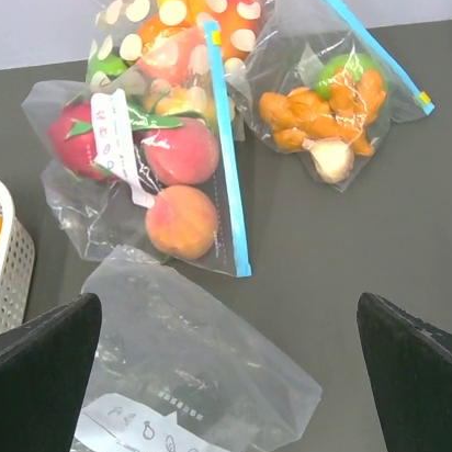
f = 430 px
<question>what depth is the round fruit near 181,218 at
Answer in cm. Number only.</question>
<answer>41.1</answer>
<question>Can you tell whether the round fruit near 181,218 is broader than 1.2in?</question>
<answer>yes</answer>
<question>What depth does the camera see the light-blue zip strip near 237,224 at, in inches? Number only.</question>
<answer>17.3</answer>
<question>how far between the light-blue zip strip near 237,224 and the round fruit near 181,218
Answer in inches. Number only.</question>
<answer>2.4</answer>
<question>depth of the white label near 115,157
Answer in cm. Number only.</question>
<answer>40.3</answer>
